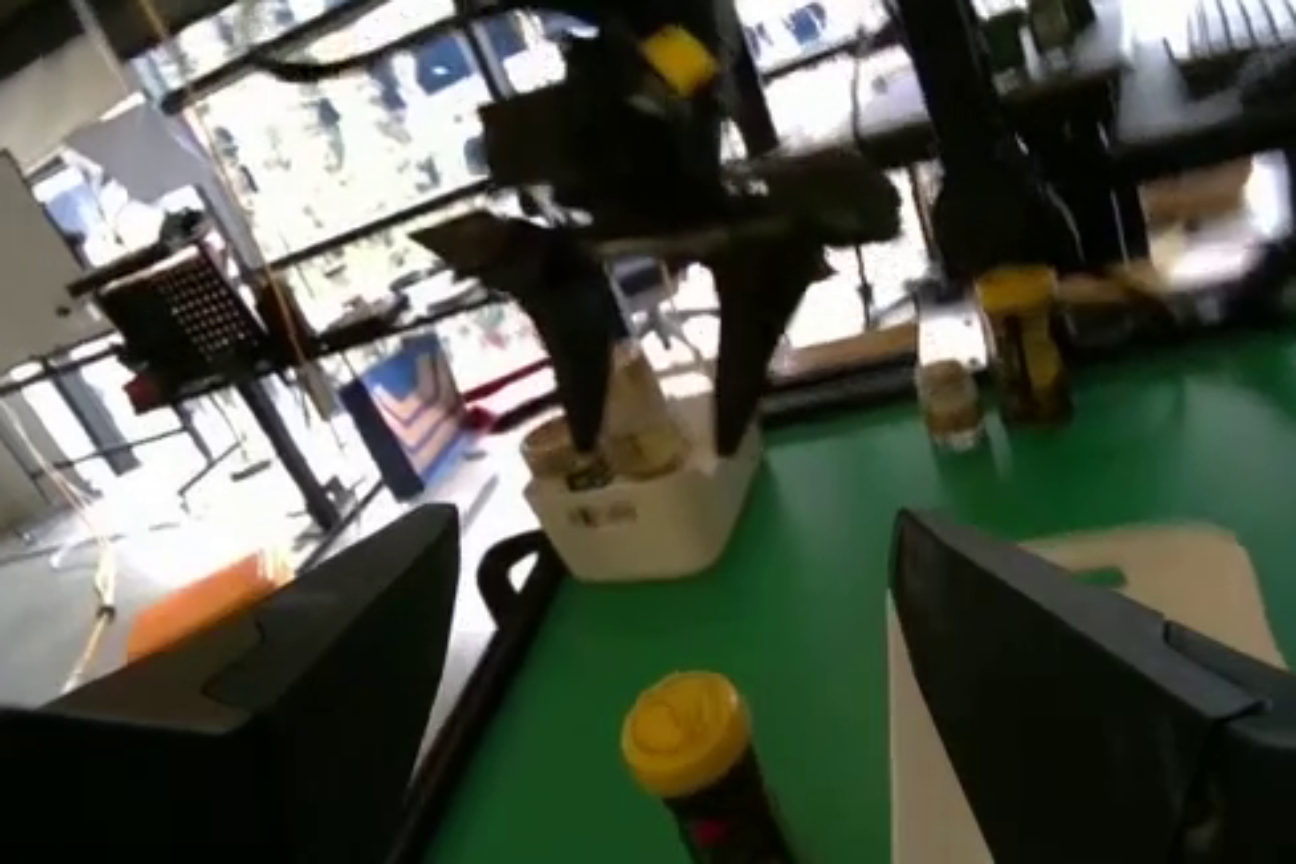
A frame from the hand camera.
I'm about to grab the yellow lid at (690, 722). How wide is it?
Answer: 1.9 inches
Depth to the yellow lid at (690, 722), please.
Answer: 12.7 inches
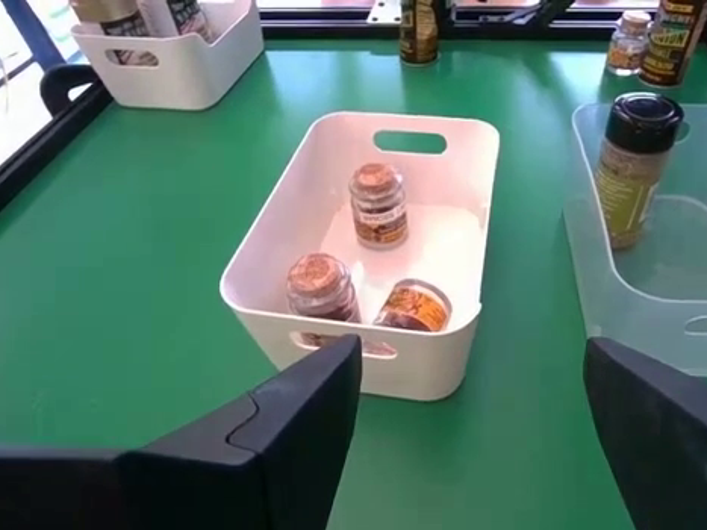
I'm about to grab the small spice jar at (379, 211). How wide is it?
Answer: 1.5 inches
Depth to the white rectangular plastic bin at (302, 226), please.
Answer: 13.6 inches
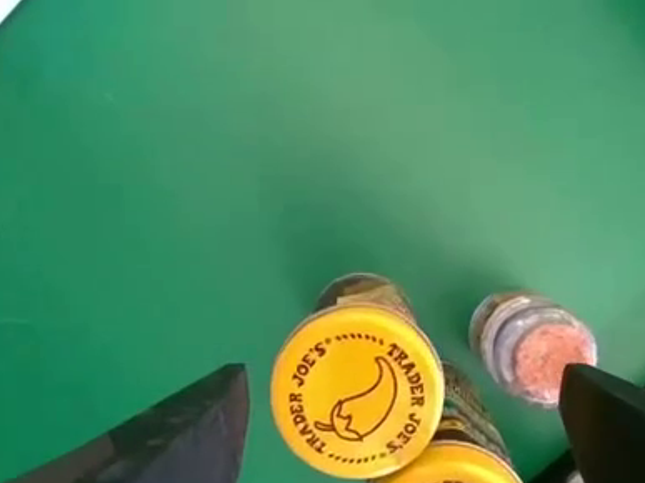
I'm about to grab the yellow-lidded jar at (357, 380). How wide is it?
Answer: 1.8 inches
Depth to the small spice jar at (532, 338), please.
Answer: 7.8 inches
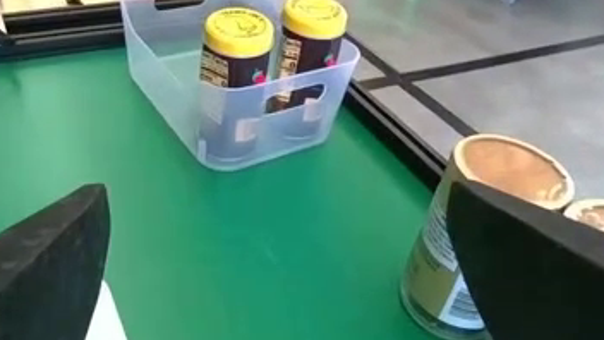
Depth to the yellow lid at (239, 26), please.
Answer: 15.5 inches
